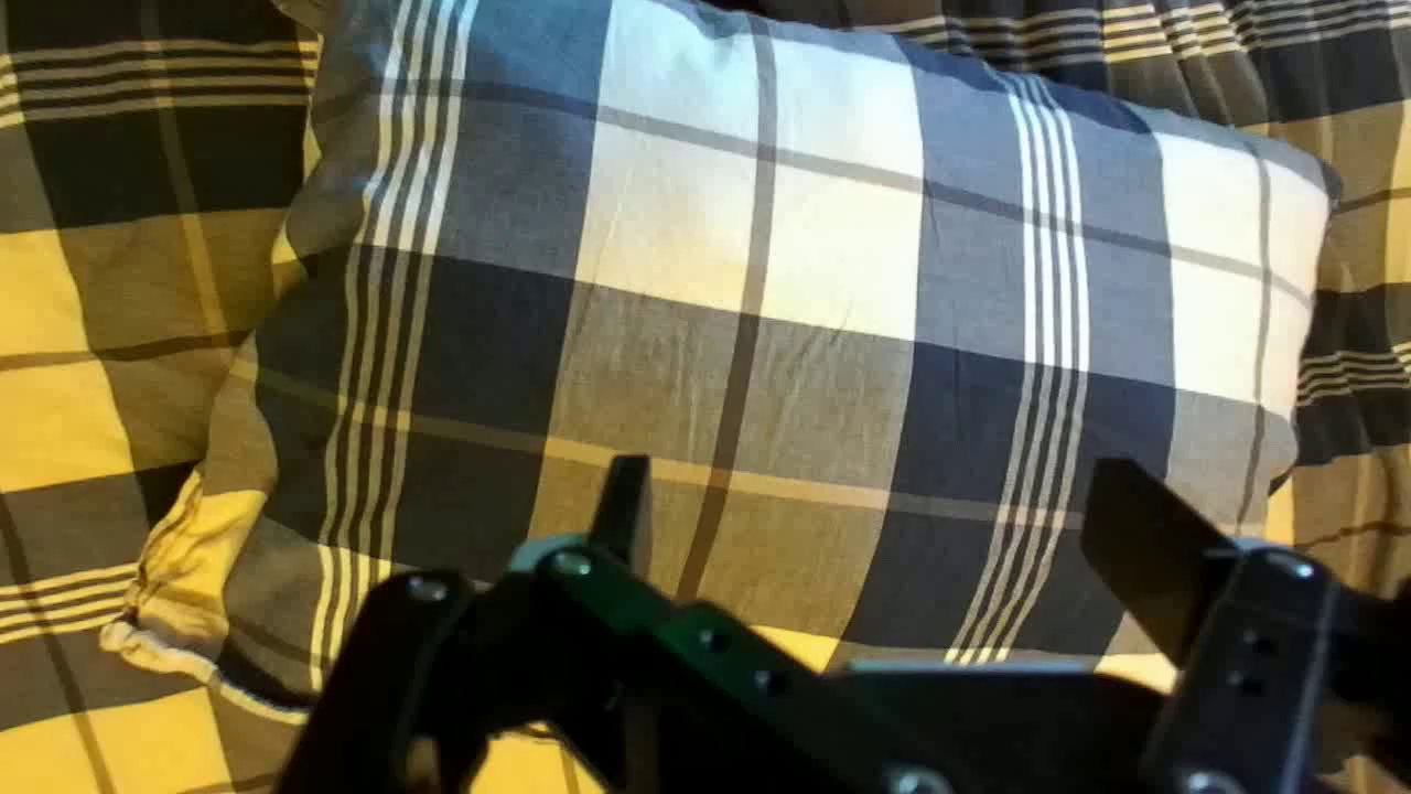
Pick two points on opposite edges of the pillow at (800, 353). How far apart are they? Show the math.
Real size ≈ 54.5 cm
Edges: (240, 353), (1296, 353)
Size in the image = 1296 - 240 = 1056 px
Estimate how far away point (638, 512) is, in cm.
13.5
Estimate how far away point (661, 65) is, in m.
0.36
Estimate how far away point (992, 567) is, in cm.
39.4
